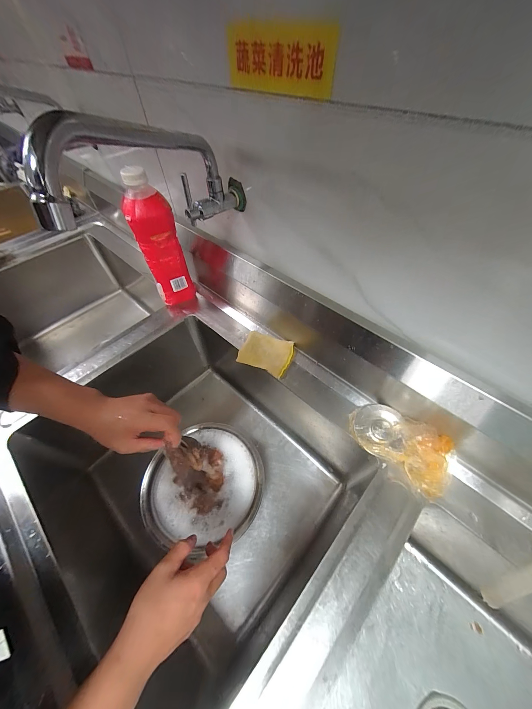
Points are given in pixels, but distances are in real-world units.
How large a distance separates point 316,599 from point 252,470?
0.271 metres

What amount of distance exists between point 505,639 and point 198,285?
0.932 m

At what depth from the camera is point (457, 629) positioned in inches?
17.56

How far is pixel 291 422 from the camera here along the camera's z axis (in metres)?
0.642

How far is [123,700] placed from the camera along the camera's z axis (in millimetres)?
227

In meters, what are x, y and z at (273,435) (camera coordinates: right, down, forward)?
(0.019, 0.215, 0.657)

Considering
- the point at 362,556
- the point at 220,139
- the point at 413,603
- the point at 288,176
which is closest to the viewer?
the point at 362,556

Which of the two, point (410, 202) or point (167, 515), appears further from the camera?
point (167, 515)

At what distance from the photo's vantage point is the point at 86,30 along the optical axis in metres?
0.456

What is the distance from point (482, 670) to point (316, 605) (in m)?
0.404

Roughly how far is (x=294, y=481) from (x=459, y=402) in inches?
16.00

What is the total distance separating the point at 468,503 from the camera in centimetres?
35.5

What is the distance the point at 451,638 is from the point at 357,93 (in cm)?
81.5

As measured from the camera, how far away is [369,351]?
15.08 inches

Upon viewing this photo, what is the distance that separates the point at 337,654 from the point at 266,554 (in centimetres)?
26.8

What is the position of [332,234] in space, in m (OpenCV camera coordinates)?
(0.100, -0.180, 0.372)

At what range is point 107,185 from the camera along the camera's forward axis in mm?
739

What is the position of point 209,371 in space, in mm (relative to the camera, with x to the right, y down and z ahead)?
(-175, 53, 763)

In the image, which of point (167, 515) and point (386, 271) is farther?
point (167, 515)

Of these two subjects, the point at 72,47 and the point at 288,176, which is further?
the point at 72,47

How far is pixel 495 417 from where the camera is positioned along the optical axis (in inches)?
12.13

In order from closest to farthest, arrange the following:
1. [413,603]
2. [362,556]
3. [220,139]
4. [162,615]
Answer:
[162,615] < [362,556] < [220,139] < [413,603]

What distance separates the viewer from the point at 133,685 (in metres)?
0.234
